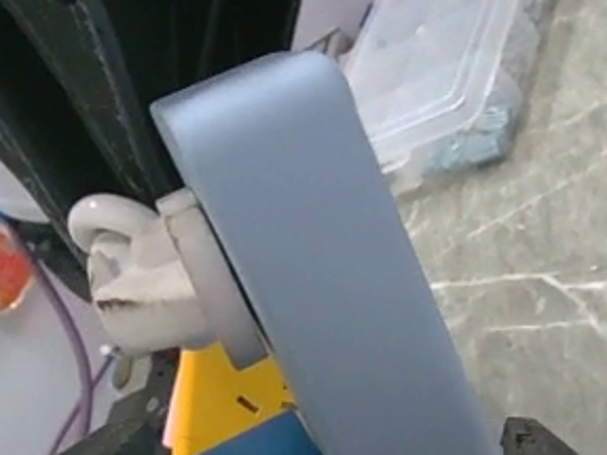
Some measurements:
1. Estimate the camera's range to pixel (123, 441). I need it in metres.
0.129 metres
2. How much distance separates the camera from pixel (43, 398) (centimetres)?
76.5 centimetres
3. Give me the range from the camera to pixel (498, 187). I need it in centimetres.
49.6 centimetres
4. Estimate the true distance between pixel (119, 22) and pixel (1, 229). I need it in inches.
32.9 inches
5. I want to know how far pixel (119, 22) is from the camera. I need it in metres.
0.184 metres
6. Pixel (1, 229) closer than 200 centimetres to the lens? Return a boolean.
true
